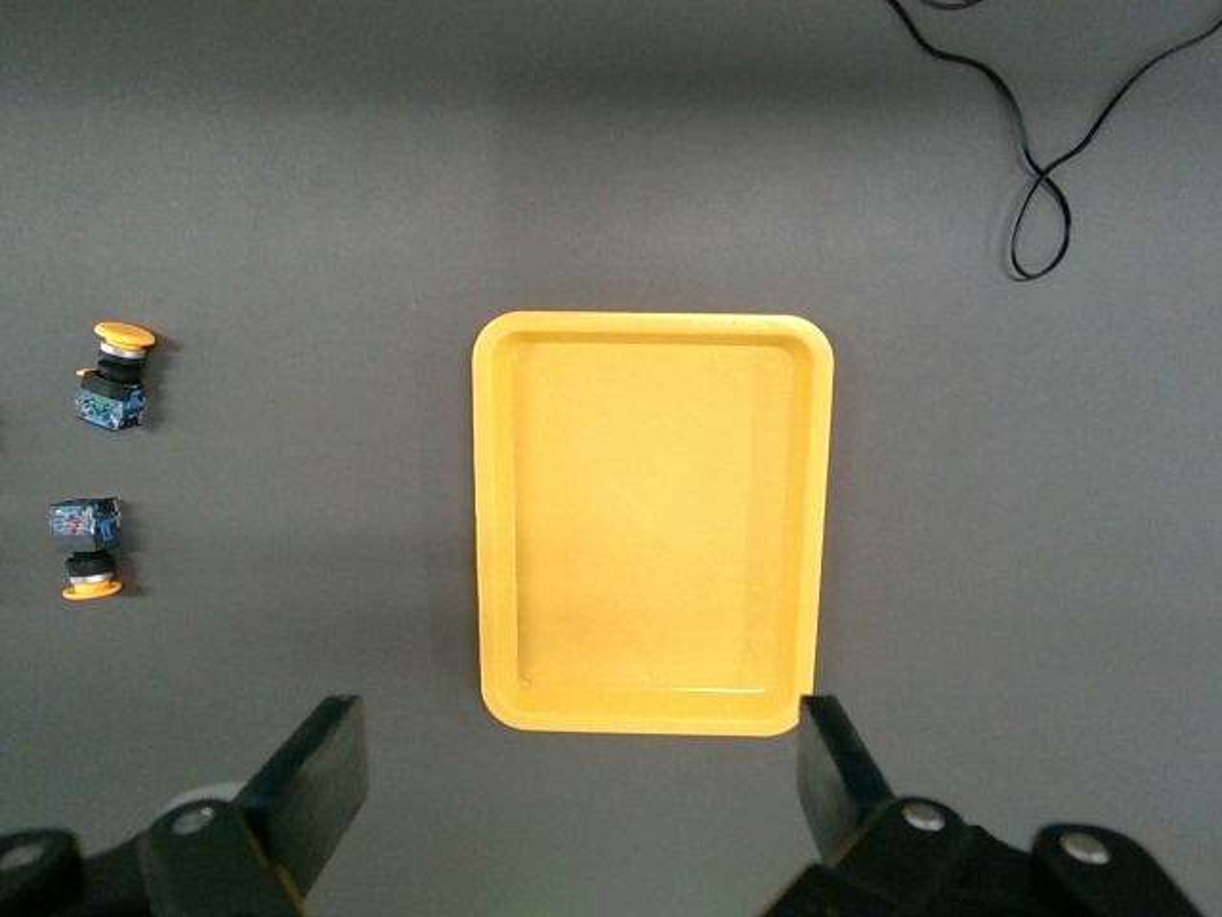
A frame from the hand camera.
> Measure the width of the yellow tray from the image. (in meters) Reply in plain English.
Around 0.265 meters, I'd say.
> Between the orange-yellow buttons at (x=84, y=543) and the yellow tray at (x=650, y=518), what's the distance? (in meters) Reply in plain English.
Somewhere around 0.472 meters.
